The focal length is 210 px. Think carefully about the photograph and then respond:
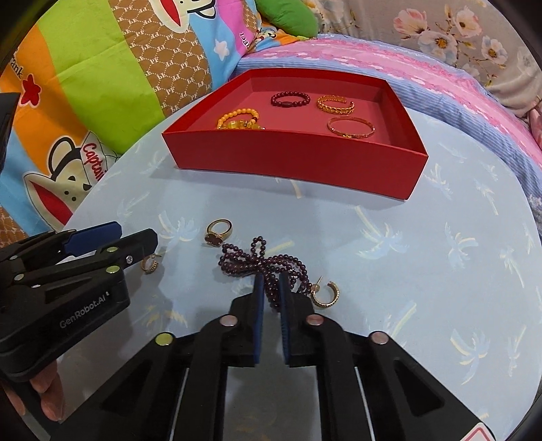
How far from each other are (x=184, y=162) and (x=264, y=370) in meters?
0.206

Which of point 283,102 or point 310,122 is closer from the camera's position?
point 310,122

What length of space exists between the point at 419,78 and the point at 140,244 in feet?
2.068

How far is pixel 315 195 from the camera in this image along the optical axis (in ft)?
0.565

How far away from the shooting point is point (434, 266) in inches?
4.85

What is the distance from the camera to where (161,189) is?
0.201 metres

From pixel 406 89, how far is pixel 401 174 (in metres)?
0.320

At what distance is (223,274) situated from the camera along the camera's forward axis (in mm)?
142

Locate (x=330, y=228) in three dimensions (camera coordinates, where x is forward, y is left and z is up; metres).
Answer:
(0.153, -0.044, 0.000)

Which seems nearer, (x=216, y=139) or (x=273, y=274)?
(x=273, y=274)

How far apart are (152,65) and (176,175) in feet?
0.878

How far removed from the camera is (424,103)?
277 mm

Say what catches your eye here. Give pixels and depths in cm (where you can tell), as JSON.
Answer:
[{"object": "red tray", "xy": [294, 163], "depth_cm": 16.7}, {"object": "purple bead strand", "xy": [261, 263]}, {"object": "gold hoop earring", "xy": [326, 292]}]

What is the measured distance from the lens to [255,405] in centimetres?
9.1

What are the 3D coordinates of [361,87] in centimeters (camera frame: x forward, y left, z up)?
(27.0, -14.9, 23.4)

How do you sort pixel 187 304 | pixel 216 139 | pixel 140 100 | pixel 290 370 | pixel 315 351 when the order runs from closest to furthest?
pixel 315 351 → pixel 290 370 → pixel 187 304 → pixel 216 139 → pixel 140 100

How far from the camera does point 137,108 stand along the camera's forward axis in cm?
26.7

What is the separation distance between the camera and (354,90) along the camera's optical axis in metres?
0.278
